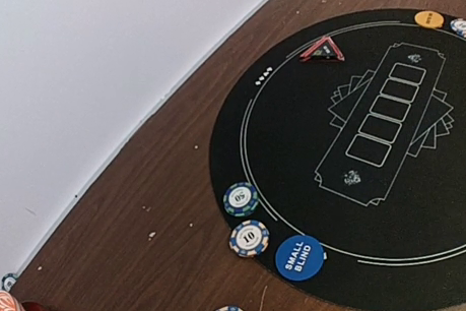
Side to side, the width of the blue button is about 2 in.
